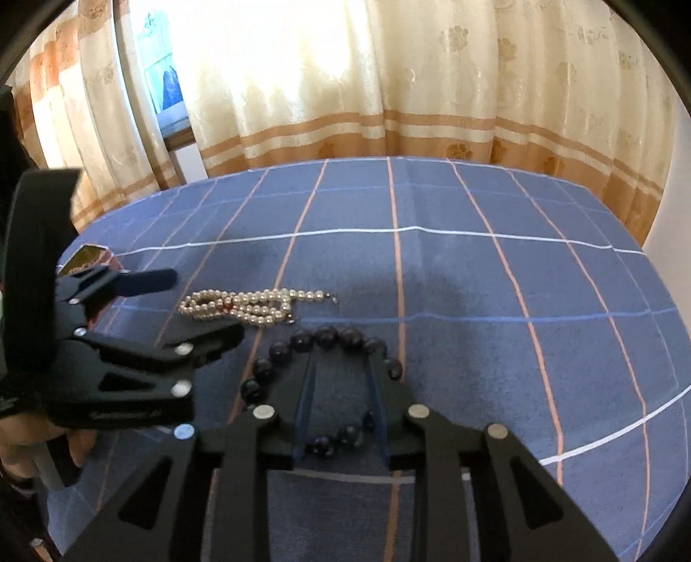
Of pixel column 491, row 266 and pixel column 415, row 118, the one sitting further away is pixel column 415, row 118.
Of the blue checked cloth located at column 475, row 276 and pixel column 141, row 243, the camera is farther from pixel column 141, row 243.
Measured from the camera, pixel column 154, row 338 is 17.6 cm away.
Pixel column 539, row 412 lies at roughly 10.3 cm from the camera.
